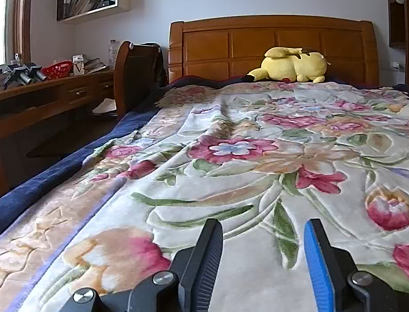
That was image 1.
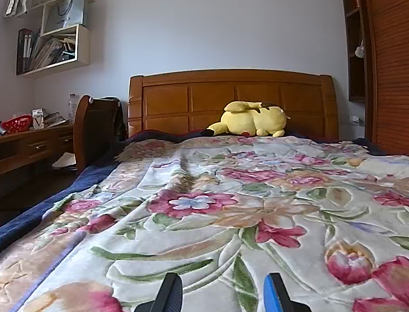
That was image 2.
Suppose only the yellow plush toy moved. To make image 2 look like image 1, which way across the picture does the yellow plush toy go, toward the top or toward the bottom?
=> toward the top
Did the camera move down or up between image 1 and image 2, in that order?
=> up
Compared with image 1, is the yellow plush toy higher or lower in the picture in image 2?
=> lower
